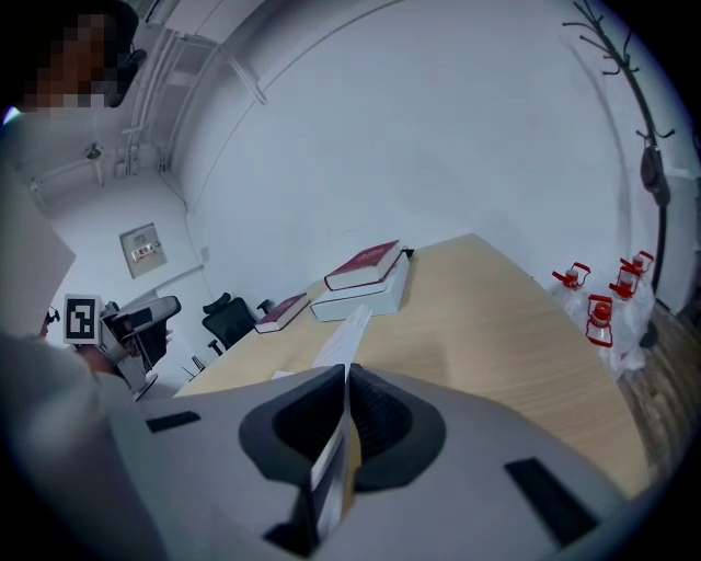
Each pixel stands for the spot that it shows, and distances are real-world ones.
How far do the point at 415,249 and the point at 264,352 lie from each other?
768 millimetres

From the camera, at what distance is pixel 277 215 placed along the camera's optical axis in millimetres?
1005

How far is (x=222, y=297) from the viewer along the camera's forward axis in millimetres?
1604

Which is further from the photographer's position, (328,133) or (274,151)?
(274,151)

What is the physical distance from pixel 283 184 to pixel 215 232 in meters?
1.11

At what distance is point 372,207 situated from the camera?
76.5 centimetres

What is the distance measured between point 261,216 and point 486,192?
1331mm

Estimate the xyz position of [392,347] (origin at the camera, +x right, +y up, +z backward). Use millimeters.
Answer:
(74, -110, -266)

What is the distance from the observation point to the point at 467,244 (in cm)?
53.5

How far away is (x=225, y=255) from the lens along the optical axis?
1.48m

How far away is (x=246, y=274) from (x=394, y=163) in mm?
1495

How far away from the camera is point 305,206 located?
0.90m

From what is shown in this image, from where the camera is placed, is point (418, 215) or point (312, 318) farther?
point (418, 215)

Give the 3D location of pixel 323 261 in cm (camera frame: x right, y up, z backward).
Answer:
(-16.0, 13.7, -102.0)

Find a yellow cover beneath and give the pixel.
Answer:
[352,469]

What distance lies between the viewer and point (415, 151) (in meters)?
0.58

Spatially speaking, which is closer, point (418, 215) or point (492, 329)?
point (492, 329)

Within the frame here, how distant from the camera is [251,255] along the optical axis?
50.86 inches
